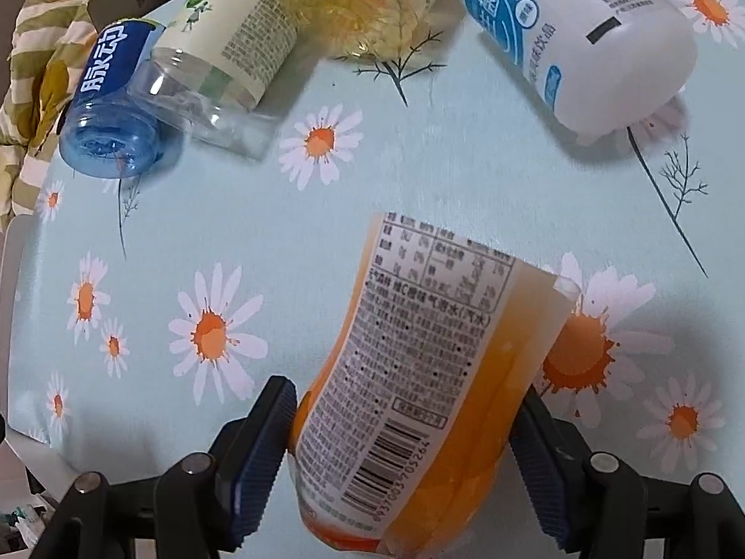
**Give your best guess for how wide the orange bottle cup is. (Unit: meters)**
0.047

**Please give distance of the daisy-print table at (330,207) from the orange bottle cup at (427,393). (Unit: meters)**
0.100

